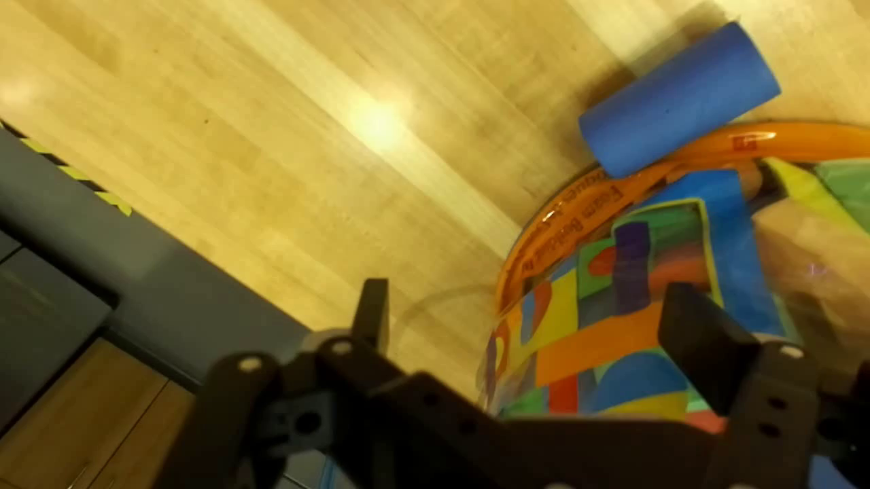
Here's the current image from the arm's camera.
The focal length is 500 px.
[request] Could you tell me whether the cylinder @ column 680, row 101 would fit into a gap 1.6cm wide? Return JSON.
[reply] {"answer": false}
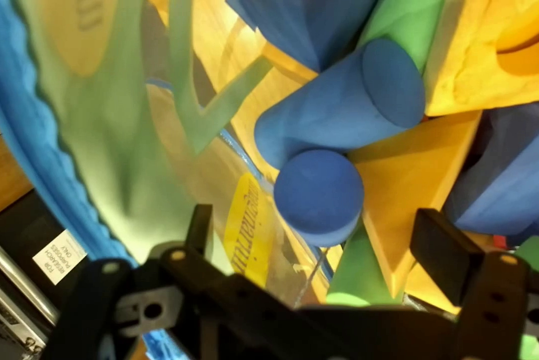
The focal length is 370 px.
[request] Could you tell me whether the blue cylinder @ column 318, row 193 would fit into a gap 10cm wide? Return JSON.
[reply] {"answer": true}
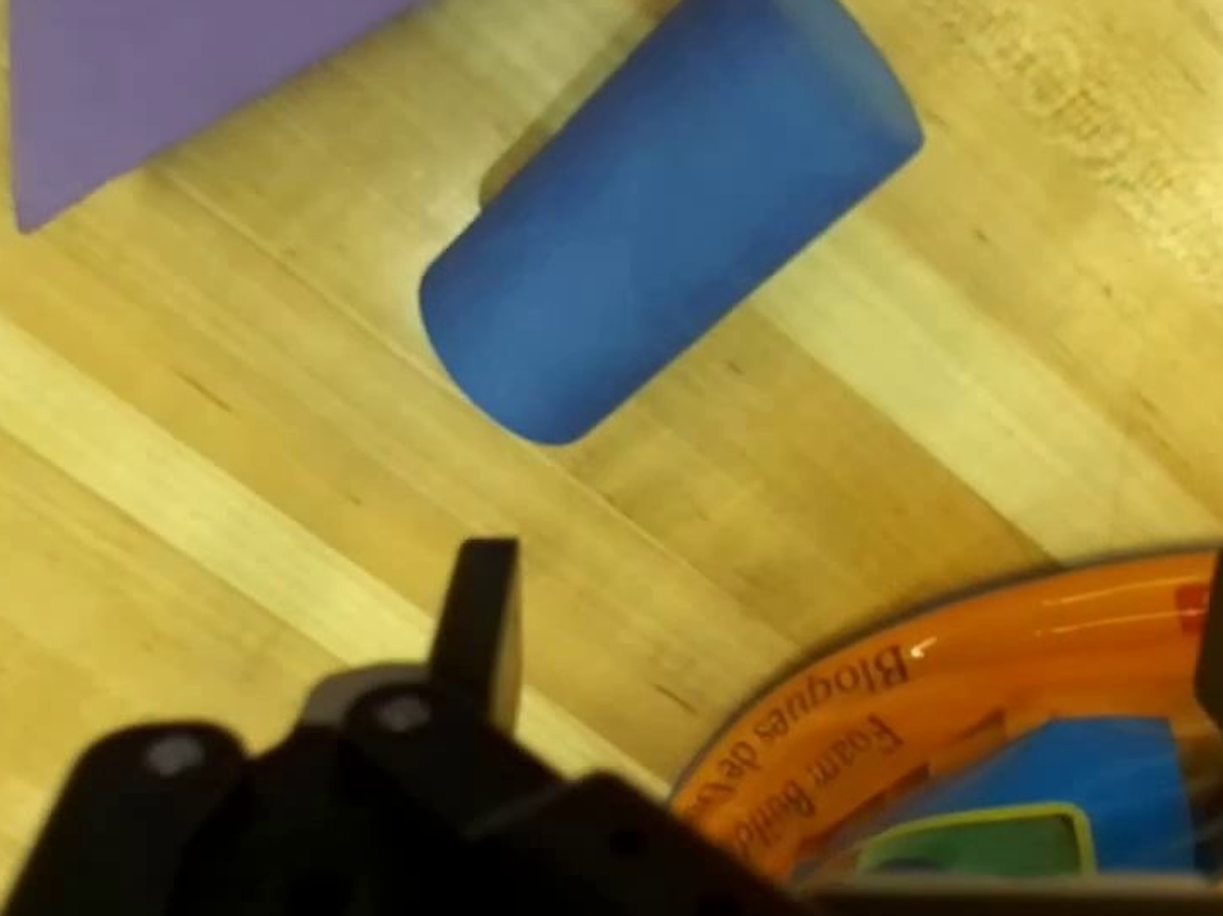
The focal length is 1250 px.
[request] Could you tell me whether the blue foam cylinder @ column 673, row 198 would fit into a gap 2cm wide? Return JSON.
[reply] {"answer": false}
